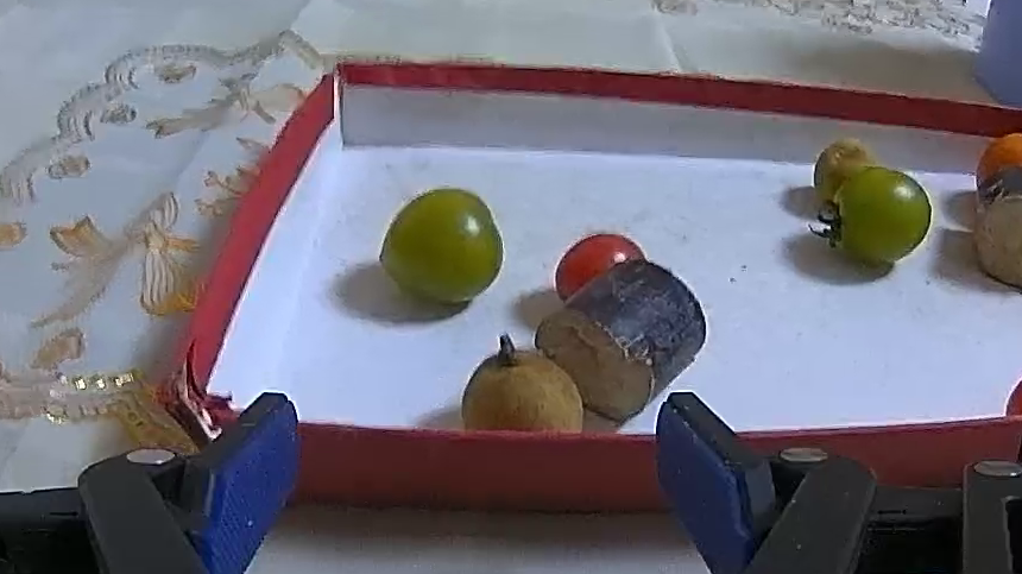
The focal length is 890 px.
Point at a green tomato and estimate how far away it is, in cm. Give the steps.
Position in the image: (443, 240)
Opposite edges: (403, 288), (486, 205)
Size in pixels = √((486 - 403)² + (288 - 205)²) = 117 px
True size ≈ 3.5 cm
Depth = focal length × true size / size in pixels = 890 × 3.5 / 117 = 26.6 cm
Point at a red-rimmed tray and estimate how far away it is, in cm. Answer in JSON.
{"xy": [900, 370], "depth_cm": 24.7}
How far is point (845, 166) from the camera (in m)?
0.315
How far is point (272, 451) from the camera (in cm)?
12.3
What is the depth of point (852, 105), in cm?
35.3
